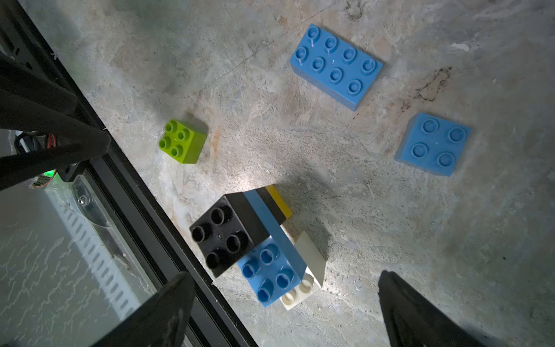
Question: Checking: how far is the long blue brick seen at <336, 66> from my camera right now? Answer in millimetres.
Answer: 143 mm from the camera.

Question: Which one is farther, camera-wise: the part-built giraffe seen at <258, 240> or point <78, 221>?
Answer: Farther: point <78, 221>

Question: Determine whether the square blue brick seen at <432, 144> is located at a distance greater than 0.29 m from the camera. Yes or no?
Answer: no

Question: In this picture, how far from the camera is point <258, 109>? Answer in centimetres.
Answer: I'd estimate 17.9 cm.

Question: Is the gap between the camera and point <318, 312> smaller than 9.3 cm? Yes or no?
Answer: no

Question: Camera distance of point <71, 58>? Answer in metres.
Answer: Its depth is about 0.239 m.

